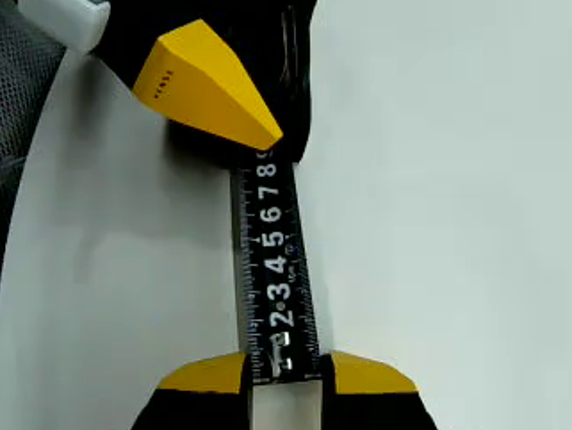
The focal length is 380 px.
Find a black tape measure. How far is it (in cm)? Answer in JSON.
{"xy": [277, 311], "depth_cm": 11.4}
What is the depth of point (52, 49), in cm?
24.0
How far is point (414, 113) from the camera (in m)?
0.179
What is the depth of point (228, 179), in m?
0.164
